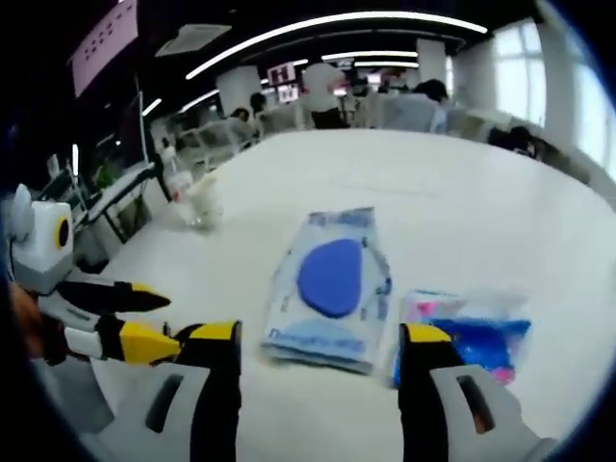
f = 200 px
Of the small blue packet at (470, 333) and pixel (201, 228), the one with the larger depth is pixel (201, 228).
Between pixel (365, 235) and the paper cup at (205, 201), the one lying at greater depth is the paper cup at (205, 201).
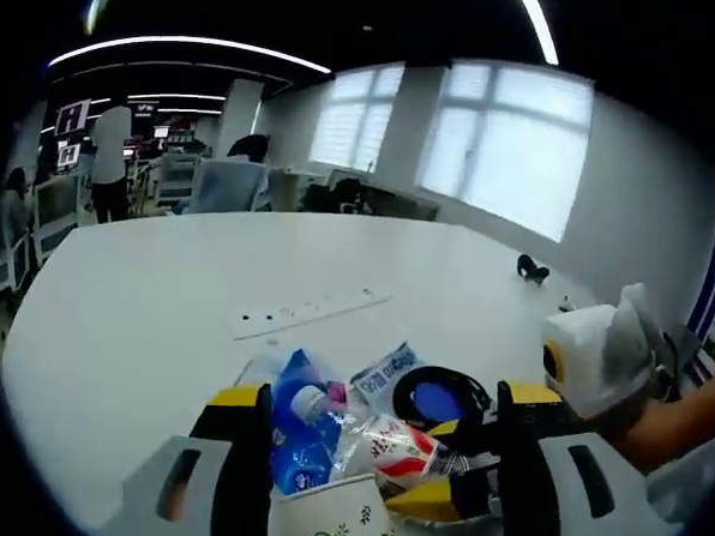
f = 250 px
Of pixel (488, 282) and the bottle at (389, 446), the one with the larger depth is pixel (488, 282).
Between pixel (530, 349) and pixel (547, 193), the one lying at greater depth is pixel (547, 193).
